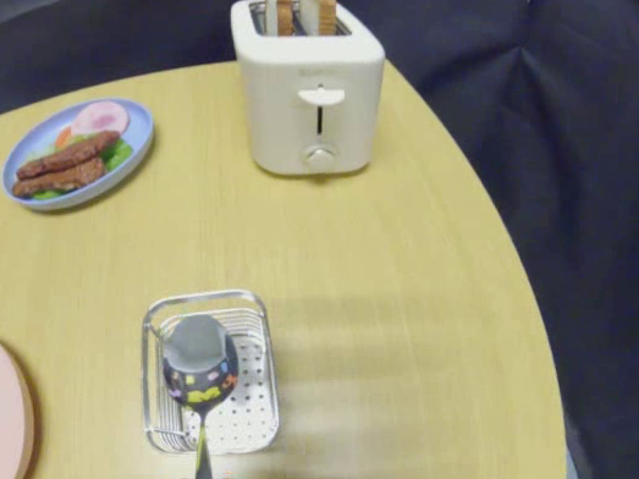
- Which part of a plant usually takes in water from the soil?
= The roots
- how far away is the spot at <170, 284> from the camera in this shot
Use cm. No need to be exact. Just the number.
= 34
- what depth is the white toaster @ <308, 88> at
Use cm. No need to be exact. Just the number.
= 31
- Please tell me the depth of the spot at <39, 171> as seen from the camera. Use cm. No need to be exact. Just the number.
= 37
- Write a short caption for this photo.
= A toaster holding bread, a plate of food and a metal basket sit on a light wooden table.
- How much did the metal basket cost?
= I can't tell what the basket cost from a photo.
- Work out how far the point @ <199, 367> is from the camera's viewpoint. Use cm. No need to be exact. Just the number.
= 16
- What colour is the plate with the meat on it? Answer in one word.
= Blue
